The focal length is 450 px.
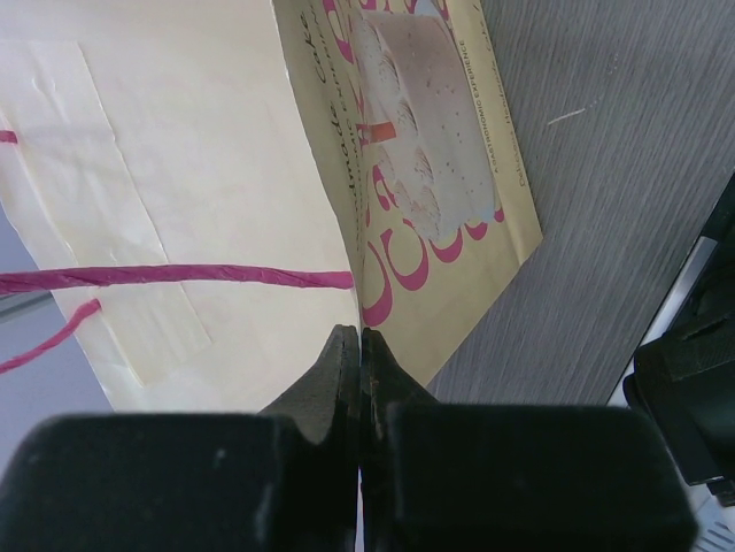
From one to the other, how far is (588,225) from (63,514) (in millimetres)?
339

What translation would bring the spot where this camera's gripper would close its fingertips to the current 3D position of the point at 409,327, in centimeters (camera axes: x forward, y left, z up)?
(2.4, -1.9, 0.0)

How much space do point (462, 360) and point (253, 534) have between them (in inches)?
16.25

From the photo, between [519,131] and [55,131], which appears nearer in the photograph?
[55,131]

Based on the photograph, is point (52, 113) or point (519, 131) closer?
point (52, 113)

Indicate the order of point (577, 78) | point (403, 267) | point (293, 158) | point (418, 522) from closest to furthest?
point (418, 522), point (403, 267), point (293, 158), point (577, 78)

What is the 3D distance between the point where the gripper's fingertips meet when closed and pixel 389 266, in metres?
0.030

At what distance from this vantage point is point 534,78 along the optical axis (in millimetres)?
296

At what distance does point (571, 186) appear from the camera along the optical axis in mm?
310

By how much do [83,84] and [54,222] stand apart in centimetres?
8.6

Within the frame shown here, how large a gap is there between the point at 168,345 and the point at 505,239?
0.222m

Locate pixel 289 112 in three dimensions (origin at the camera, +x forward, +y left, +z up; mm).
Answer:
(252, 44, 93)

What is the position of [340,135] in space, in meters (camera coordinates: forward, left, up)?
(0.133, 0.008, 0.042)

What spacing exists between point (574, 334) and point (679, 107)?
0.564 ft

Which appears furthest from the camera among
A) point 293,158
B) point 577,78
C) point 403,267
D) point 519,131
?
point 519,131

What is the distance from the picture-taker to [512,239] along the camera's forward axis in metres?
0.279

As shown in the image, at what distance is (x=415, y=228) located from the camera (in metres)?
0.184

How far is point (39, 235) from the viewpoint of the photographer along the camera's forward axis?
27.9 centimetres

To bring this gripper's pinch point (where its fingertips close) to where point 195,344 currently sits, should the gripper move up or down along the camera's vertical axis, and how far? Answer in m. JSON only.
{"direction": "down", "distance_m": 0.024}

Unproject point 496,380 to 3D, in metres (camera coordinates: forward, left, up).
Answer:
(0.413, -0.117, -0.093)

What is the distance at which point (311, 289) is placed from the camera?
271 millimetres

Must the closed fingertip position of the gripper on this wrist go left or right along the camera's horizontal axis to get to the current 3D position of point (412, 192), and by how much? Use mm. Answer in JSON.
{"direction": "right", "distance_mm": 22}

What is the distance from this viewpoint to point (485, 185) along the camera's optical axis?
24.9 cm

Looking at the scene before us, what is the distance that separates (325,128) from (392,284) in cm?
6.3

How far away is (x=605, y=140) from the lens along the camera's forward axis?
288mm

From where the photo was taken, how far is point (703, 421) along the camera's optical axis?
0.608 feet

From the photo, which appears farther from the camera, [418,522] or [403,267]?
[403,267]
